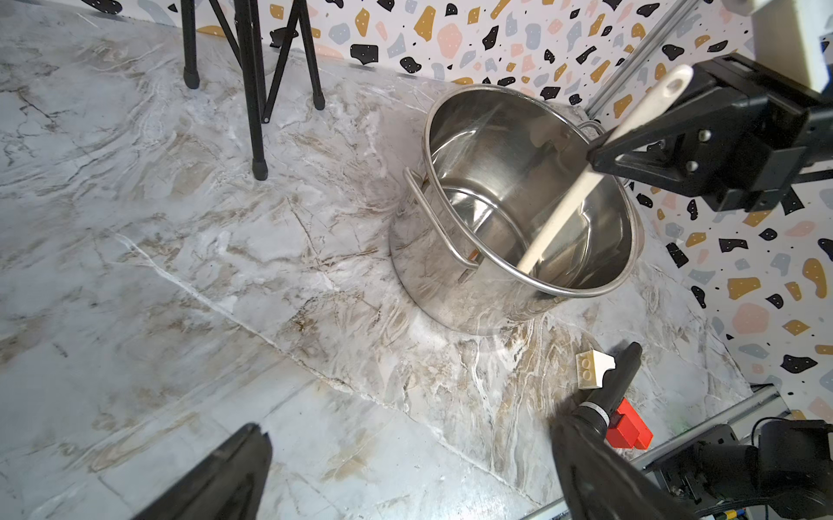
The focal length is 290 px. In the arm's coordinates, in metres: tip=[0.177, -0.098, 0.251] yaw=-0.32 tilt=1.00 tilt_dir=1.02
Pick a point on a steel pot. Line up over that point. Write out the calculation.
Steel pot: at (504, 152)
Where the gripper would land: (331, 437)
Offset right in the picture: about 0.198 m
Offset up in the picture: about 0.351 m
Picture right, in the arm's axes = (cos(yaw), sin(yaw)) = (cos(-0.32), sin(-0.32)) = (0.949, -0.315)
Picture up, in the arm's axes = (-sin(yaw), cos(yaw)) = (0.315, 0.949)
Move = offset right * picture right + offset up * picture up = 0.198 * (0.949, -0.315) + 0.351 * (0.315, 0.949) = (0.298, 0.271) m
Target = tip + move = (0.177, -0.098) + (0.298, 0.271) = (0.475, 0.173) m
Distance to move = sqrt(0.298^2 + 0.271^2) = 0.403 m
Lined up already (within 0.02 m)? 0.403 >= 0.02, so no
